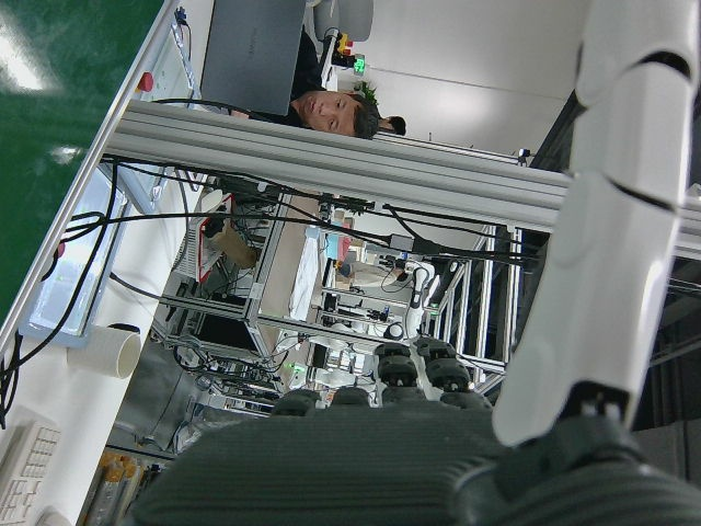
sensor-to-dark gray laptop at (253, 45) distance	1.193 meters
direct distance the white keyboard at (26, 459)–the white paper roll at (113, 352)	0.199 meters
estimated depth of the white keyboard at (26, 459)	0.769 meters
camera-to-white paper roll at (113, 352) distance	0.873 meters
